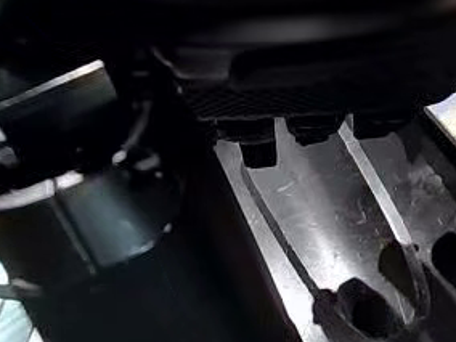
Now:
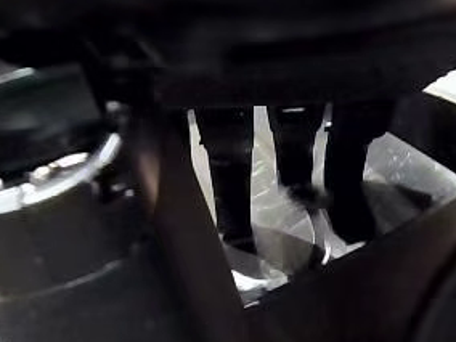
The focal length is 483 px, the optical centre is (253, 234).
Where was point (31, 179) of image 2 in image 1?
moved
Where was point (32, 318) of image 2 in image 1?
on the gripper
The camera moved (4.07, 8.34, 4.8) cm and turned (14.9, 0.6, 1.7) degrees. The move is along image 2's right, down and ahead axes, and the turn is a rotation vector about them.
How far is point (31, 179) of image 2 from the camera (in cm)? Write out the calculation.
In image 1: it moved, so can't triangulate
Depth ≈ 6.0 cm
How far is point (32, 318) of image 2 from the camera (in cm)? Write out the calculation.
In image 1: it moves with the camera, so can't triangulate
Depth ≈ 6.3 cm
